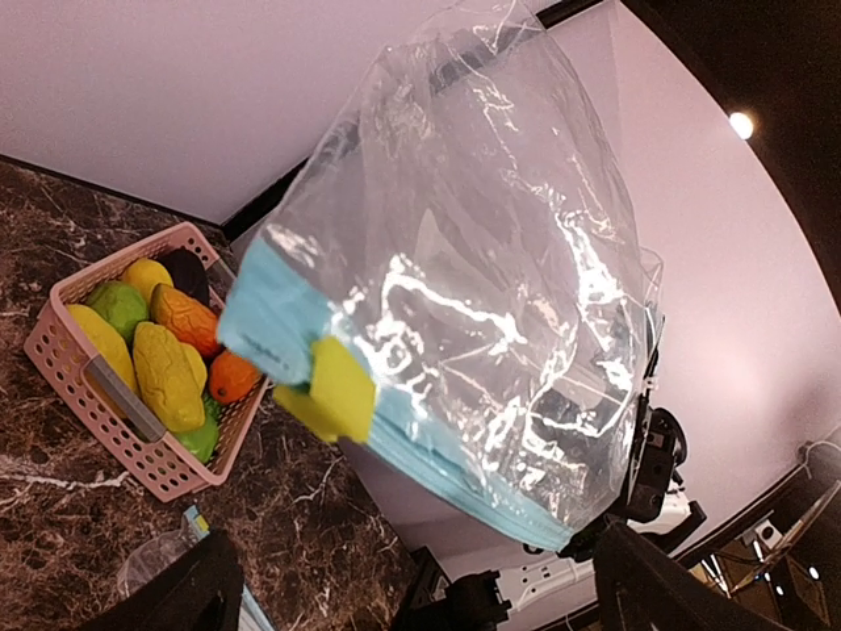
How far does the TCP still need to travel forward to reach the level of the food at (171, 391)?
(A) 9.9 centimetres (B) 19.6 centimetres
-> (B) 19.6 centimetres
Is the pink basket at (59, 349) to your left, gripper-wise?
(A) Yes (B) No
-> (A) Yes
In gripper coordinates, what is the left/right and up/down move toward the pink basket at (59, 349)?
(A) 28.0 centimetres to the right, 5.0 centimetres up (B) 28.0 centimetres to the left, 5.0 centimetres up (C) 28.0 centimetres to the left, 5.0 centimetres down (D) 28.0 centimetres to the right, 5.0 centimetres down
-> (C) 28.0 centimetres to the left, 5.0 centimetres down
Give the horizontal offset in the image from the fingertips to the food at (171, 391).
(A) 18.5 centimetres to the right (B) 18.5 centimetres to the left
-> (B) 18.5 centimetres to the left
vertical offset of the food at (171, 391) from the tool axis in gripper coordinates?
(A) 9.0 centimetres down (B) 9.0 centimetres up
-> (A) 9.0 centimetres down
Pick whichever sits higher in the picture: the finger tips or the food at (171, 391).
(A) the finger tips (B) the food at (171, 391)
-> (B) the food at (171, 391)
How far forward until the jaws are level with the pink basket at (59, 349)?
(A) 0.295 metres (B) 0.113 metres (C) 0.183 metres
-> (C) 0.183 metres
